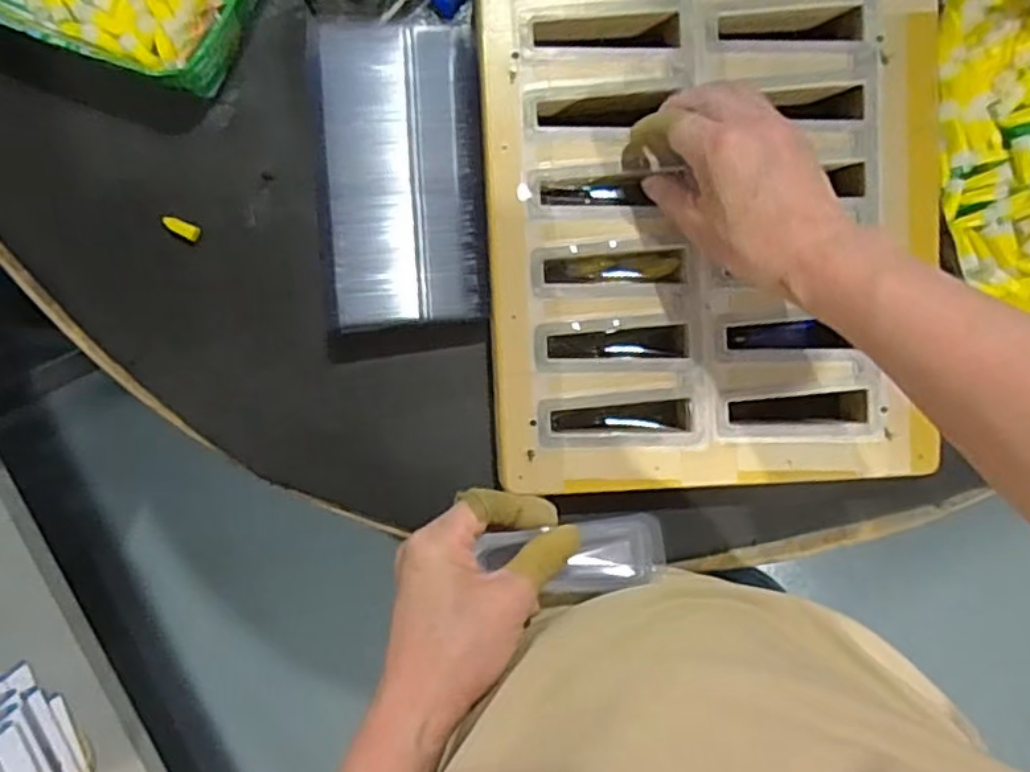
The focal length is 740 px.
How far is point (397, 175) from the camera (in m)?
0.47
